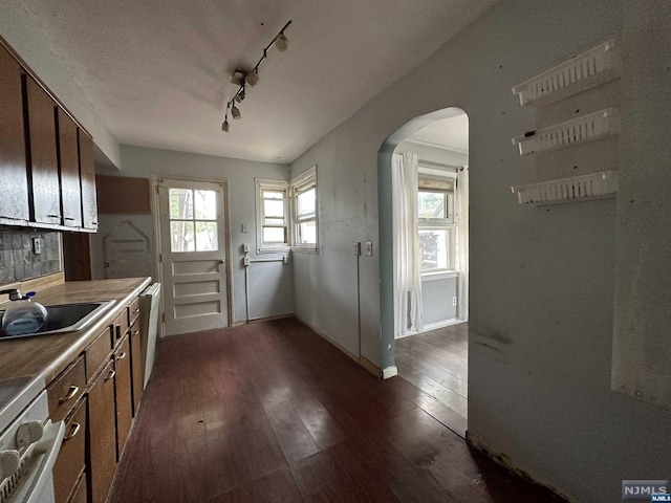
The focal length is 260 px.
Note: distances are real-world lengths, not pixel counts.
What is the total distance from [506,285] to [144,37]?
2446mm

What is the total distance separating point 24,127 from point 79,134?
0.74 meters

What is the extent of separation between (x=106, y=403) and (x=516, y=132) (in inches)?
93.1

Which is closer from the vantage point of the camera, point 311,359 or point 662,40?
point 662,40

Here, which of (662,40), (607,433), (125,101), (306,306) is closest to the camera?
(662,40)

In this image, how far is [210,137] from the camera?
2.97 metres

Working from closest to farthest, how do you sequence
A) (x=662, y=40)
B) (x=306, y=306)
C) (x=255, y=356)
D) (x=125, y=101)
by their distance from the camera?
(x=662, y=40), (x=125, y=101), (x=255, y=356), (x=306, y=306)

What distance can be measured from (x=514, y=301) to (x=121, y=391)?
2194 mm

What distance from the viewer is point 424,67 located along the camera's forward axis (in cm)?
174

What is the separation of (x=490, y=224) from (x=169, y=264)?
3.56m

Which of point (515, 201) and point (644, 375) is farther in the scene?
point (515, 201)

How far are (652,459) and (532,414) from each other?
381 millimetres

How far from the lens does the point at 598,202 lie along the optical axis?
3.46ft

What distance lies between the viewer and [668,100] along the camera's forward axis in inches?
29.4

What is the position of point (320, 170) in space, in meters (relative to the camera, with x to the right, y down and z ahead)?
(-0.18, -0.98, 3.16)

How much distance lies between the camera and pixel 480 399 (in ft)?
4.94

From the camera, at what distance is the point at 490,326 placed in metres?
1.46

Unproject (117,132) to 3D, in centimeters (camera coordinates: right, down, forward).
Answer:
(-232, -127, 279)

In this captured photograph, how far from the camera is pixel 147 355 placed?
2174 mm

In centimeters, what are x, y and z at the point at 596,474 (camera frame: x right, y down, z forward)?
(108, 92, 109)

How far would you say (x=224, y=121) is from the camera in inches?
98.8

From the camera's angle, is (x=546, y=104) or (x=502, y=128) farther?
(x=502, y=128)

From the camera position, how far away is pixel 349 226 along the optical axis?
264 cm
